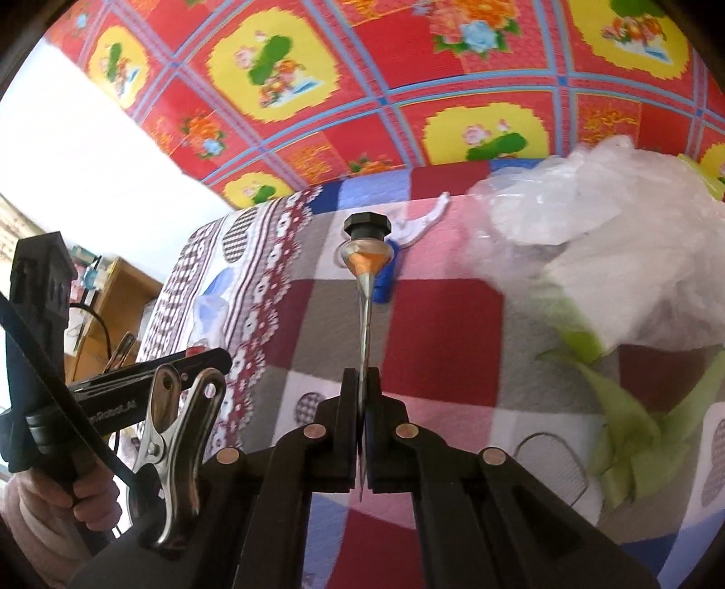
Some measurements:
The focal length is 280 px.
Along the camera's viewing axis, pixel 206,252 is 0.379 meters out.
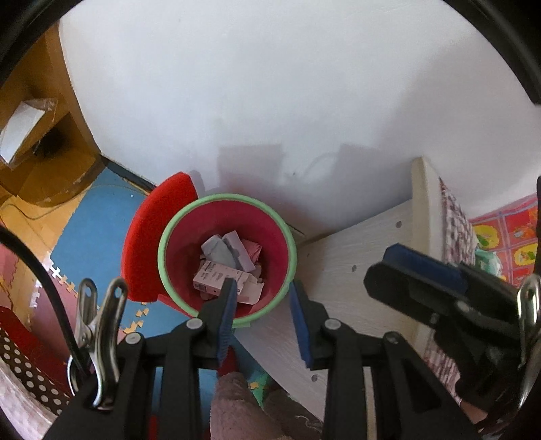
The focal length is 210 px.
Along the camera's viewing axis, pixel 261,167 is 0.404 meters out.
